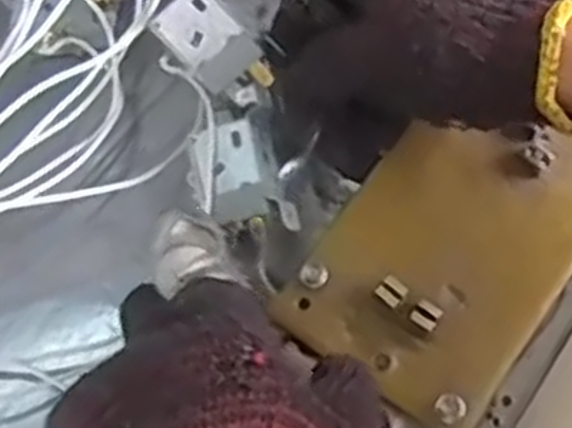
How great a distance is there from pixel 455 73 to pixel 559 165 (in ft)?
0.341

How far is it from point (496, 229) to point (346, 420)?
0.130m

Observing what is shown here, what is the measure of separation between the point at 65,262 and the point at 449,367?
18.3 cm

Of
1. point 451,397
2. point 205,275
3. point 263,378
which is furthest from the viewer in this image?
point 451,397

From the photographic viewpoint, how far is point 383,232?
1.399 ft

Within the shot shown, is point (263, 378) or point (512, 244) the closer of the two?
point (263, 378)

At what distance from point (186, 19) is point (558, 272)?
197 mm

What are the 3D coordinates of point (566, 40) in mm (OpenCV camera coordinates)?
(102, -63, 344)

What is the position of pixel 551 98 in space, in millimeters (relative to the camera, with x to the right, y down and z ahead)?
(99, -43, 353)

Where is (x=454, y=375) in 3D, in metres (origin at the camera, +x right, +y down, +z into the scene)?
(0.071, 0.068, 0.410)

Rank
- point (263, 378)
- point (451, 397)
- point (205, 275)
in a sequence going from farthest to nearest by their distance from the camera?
point (451, 397) > point (205, 275) > point (263, 378)

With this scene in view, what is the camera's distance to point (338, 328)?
41.8 cm

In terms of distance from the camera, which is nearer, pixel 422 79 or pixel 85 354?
pixel 422 79

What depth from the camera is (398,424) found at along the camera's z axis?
0.408m

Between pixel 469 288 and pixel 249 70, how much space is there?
5.35 inches

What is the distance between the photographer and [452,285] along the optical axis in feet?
1.380

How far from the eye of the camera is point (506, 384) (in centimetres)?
40.8

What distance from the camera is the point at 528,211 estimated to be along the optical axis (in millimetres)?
428

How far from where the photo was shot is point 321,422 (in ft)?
1.068

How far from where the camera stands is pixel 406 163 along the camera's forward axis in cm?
43.5

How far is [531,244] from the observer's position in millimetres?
424

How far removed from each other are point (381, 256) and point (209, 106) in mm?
101
